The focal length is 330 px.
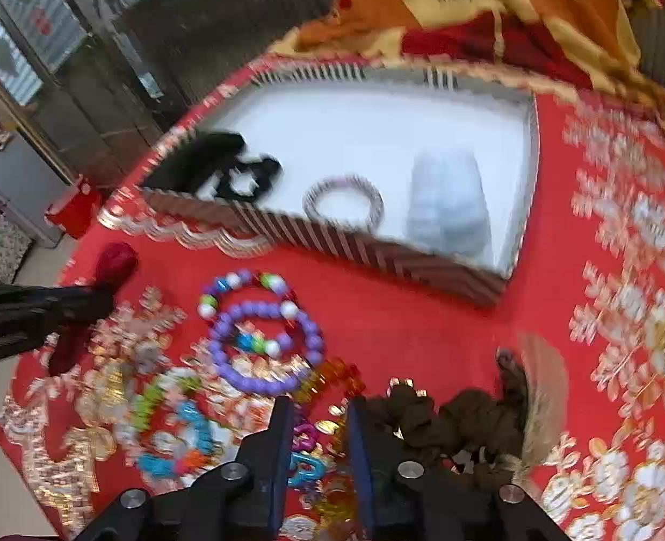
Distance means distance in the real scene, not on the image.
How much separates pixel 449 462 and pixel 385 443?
0.065m

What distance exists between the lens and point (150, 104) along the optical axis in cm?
100.8

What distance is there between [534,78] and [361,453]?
0.473 m

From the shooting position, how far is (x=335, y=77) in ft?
1.112

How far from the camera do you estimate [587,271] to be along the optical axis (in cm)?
17.4

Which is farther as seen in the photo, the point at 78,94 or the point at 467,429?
the point at 78,94

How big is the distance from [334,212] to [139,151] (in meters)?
1.522

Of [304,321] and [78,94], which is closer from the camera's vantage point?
[304,321]

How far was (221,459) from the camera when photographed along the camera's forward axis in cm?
15.8

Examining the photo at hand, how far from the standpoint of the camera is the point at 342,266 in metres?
0.213

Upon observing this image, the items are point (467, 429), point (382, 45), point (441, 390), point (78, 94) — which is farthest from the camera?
point (78, 94)

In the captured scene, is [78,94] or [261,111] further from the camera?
[78,94]

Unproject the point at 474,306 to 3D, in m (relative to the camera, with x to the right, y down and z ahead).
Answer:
(0.082, 0.019, 0.179)

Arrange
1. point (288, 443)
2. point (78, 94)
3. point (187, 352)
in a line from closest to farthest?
point (288, 443) < point (187, 352) < point (78, 94)

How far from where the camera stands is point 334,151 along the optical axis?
0.930 ft

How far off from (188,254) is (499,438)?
0.253 m

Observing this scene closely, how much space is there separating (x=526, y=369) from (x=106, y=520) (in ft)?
0.493

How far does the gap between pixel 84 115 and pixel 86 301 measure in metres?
1.786

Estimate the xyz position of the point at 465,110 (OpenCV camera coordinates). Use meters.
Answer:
(0.133, -0.165, 0.288)

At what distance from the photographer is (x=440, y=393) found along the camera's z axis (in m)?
0.156

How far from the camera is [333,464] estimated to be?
0.481 ft

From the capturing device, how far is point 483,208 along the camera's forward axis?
0.540 feet

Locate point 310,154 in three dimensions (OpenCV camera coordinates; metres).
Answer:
(-0.019, -0.107, 0.289)
